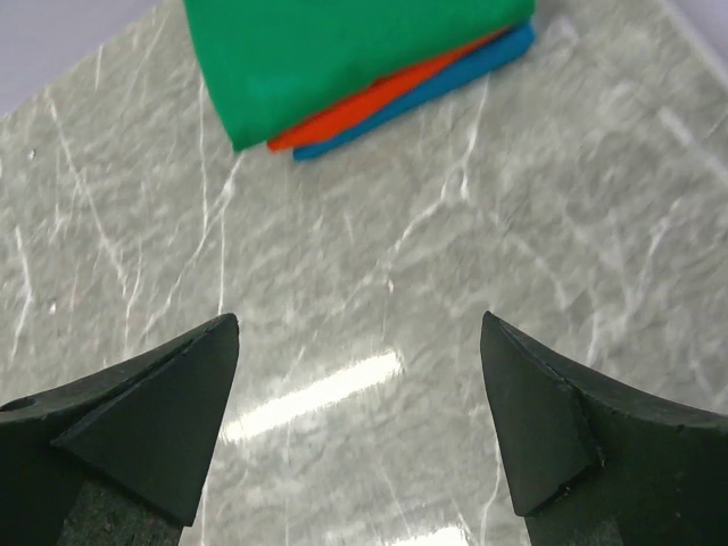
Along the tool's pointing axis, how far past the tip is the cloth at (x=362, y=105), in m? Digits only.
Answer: 0.232
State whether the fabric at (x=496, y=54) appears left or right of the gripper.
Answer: right
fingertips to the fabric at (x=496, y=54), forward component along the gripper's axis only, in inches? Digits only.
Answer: 10.1
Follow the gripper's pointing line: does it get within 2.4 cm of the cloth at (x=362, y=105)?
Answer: Nope
